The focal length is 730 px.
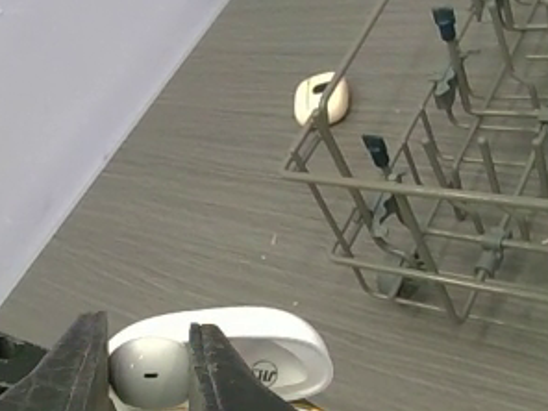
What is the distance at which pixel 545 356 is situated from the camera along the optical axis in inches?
16.73

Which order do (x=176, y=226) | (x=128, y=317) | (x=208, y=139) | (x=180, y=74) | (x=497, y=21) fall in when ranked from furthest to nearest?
(x=180, y=74) → (x=208, y=139) → (x=176, y=226) → (x=128, y=317) → (x=497, y=21)

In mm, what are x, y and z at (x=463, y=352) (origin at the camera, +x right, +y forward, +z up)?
(110, 444, -88)

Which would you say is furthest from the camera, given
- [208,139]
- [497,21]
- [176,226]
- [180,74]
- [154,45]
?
[154,45]

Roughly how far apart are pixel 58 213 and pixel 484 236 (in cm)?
45.3

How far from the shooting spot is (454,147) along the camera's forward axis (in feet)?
1.82

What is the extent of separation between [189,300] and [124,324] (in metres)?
0.06

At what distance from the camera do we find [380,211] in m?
0.43

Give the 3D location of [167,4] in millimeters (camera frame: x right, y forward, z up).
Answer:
(-126, 854, 234)

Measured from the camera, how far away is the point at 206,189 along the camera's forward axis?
0.64 meters

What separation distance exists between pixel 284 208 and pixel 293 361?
16.96 inches

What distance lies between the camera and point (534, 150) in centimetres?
47.6

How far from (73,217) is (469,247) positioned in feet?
1.25

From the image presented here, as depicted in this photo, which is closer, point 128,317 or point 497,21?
point 497,21

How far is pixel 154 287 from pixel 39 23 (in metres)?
0.32

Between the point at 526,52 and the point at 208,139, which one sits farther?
the point at 208,139

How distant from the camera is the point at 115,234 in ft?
2.13

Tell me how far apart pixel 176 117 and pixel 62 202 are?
0.512 feet

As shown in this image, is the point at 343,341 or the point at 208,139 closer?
the point at 343,341

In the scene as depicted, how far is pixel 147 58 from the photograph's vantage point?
2.760ft

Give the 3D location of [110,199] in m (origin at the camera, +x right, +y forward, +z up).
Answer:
(-0.159, 0.689, 0.006)

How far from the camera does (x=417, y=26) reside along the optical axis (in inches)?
26.12

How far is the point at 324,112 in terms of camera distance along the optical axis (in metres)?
0.38
